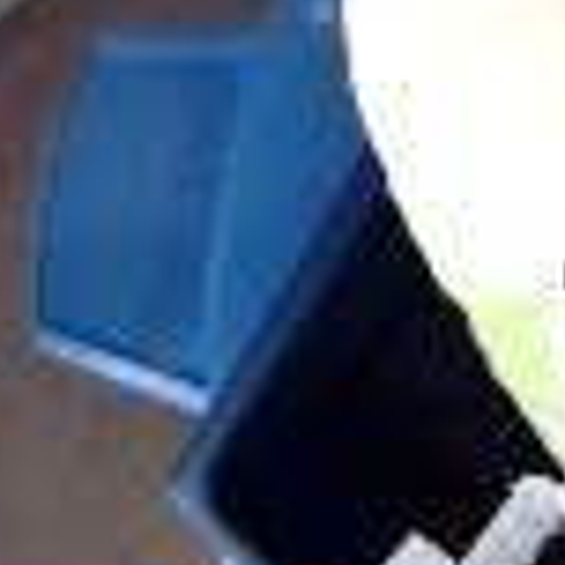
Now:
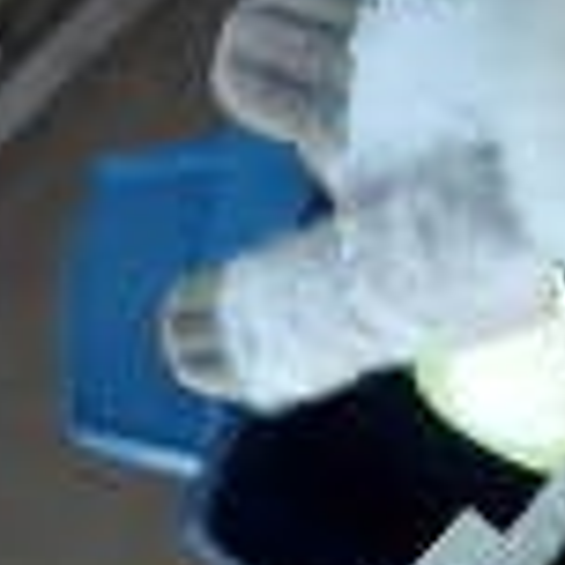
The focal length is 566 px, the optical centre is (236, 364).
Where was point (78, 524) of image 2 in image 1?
[31, 426]
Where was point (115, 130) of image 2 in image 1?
[115, 15]
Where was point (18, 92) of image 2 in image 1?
out of view
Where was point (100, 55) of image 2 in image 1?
out of view
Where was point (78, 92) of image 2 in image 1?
out of view
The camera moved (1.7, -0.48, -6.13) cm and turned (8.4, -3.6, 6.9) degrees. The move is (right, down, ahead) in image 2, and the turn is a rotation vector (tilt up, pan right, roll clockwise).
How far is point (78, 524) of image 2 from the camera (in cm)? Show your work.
In image 1: (31, 426)
Lens distortion: too large to triangulate
Estimated depth ~ 151.5 cm
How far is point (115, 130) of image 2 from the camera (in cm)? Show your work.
In image 1: (115, 15)
Lens distortion: too large to triangulate
Estimated depth ~ 143.1 cm
